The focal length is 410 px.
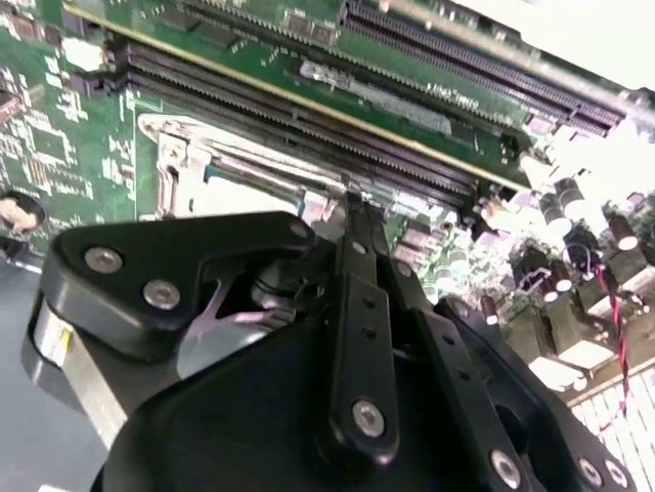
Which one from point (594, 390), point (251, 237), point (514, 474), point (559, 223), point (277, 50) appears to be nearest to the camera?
point (514, 474)

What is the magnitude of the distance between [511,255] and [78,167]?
7.69 inches

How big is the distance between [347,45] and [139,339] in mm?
105

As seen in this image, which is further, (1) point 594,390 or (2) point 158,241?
(1) point 594,390

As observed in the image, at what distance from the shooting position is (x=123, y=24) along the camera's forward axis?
0.340 feet

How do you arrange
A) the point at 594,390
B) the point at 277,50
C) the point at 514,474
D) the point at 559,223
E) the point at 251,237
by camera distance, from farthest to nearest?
1. the point at 594,390
2. the point at 559,223
3. the point at 277,50
4. the point at 251,237
5. the point at 514,474

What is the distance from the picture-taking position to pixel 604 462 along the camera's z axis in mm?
79

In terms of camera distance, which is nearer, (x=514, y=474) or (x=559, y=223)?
(x=514, y=474)

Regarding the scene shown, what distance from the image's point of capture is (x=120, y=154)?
172 mm

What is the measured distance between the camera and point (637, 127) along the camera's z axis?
0.129 metres

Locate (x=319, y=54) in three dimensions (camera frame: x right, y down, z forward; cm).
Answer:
(-0.2, -5.9, 12.6)

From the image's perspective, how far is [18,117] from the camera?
0.168 m

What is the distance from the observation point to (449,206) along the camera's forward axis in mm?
156

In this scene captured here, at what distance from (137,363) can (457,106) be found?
11.8cm

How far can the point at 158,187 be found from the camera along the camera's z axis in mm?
176

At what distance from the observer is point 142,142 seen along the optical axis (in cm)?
16.5

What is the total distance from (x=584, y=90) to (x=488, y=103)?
0.027 meters

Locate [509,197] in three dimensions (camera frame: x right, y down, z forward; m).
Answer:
(0.061, -0.016, 0.135)

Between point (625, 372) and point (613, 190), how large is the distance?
0.065 m

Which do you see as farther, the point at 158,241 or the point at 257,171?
the point at 257,171

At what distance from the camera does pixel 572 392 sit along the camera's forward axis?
181 mm

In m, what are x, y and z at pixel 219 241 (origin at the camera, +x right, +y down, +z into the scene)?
(-0.024, -0.001, 0.092)

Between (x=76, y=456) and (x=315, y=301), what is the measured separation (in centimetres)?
15.8
